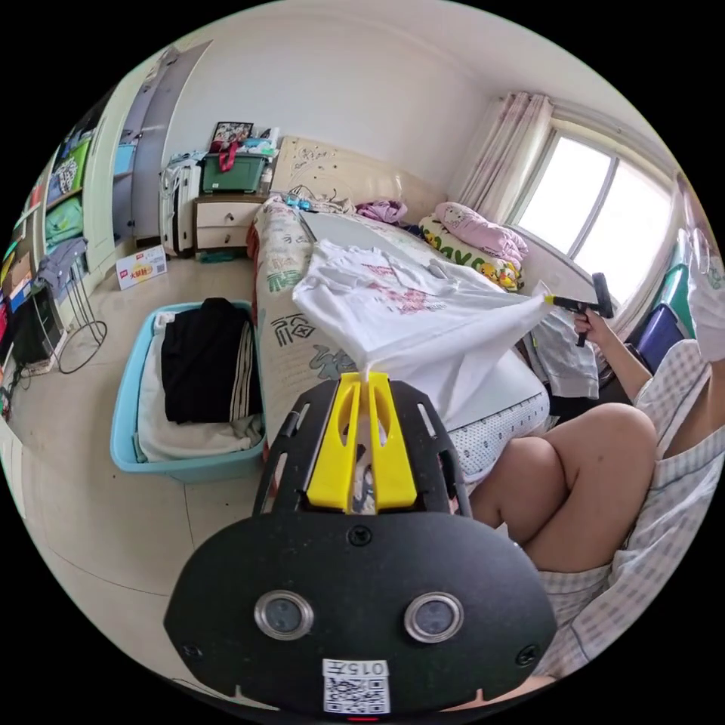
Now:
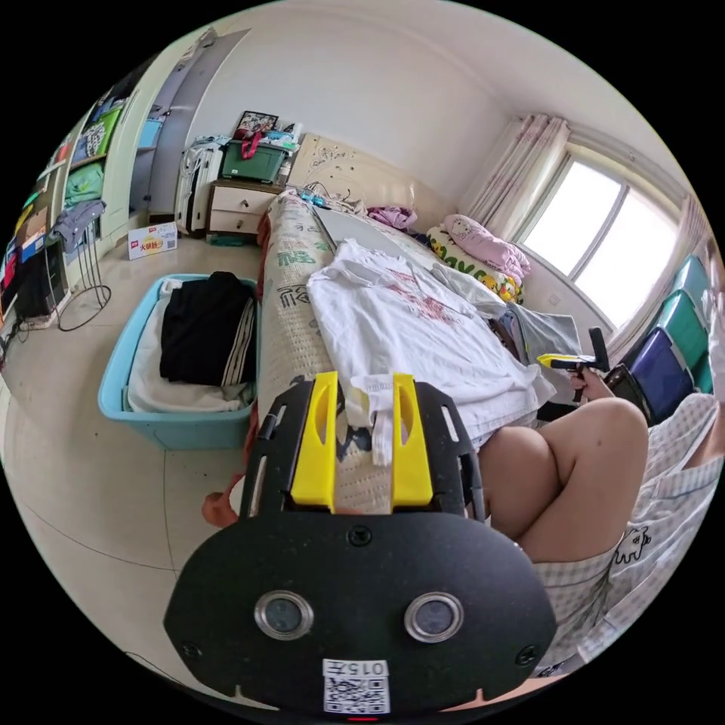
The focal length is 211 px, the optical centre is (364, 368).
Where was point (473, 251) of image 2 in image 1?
[469, 238]
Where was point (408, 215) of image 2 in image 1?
[398, 208]
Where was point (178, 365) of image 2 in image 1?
[184, 406]
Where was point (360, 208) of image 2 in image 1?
[348, 207]
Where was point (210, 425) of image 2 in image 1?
[224, 464]
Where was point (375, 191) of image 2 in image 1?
[362, 187]
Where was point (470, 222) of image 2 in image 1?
[462, 209]
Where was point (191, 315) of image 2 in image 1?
[188, 351]
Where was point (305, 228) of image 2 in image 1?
[293, 239]
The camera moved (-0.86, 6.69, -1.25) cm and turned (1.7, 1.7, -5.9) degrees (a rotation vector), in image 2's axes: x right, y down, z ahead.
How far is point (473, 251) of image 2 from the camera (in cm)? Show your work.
In image 1: (469, 238)
Lens distortion: too large to triangulate
Estimated depth ≈ 159.6 cm
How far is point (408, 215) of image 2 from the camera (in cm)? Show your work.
In image 1: (398, 208)
Lens distortion: too large to triangulate
Estimated depth ≈ 204.5 cm
